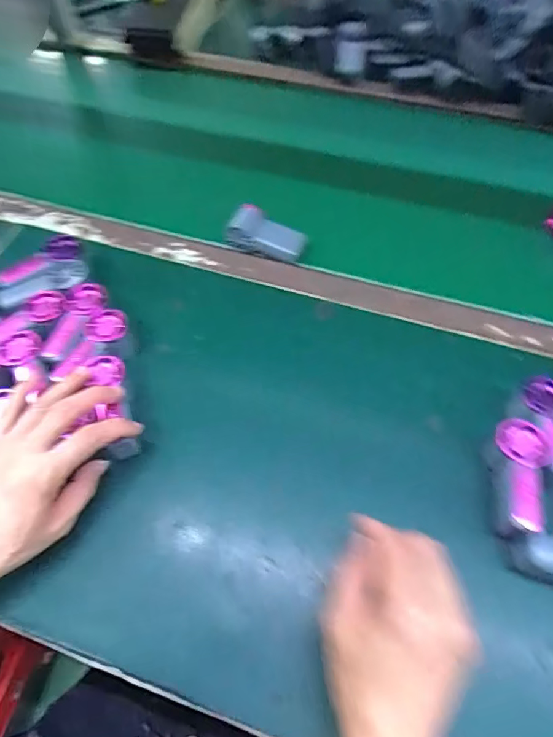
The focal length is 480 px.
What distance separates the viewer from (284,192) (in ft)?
2.49

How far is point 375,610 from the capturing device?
0.30m

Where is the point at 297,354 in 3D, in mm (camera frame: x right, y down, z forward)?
(22, -15, 509)

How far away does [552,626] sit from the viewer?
0.38 meters

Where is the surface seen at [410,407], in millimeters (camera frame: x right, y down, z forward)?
(137, 40, 489)

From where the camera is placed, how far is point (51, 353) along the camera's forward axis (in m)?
0.47

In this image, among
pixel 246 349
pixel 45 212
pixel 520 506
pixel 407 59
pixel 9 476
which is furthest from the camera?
pixel 407 59

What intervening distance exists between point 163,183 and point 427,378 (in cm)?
58.1

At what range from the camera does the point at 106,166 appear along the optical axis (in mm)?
835

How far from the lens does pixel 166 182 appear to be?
82.2 cm

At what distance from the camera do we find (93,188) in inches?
34.15

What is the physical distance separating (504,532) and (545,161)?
2.143ft

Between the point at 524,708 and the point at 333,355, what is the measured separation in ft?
1.07

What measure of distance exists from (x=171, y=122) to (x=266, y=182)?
0.591 feet

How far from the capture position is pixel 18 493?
35.6cm

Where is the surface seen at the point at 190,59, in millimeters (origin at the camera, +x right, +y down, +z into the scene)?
(-156, -559, 869)

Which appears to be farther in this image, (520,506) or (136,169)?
(136,169)

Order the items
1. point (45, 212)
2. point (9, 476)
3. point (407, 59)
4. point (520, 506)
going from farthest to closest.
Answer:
point (407, 59) > point (45, 212) > point (520, 506) > point (9, 476)

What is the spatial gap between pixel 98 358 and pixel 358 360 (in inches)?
10.21

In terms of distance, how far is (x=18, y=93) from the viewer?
810mm

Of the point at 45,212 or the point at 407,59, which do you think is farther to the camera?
the point at 407,59

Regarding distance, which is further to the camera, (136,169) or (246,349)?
(136,169)

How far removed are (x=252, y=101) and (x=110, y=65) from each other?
373 mm
